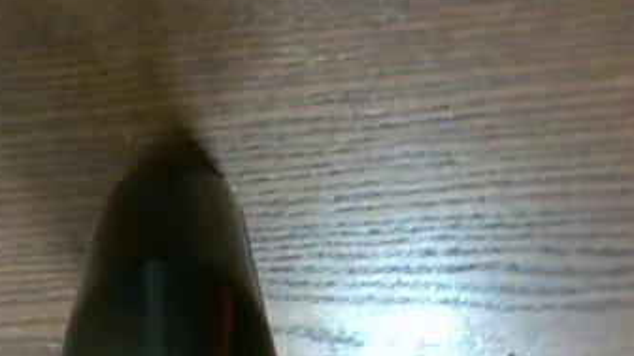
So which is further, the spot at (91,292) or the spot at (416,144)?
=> The spot at (416,144)
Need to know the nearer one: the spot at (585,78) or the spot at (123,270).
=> The spot at (123,270)
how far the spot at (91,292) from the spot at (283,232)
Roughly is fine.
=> 6 cm
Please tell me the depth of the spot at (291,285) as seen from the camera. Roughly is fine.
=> 16 cm
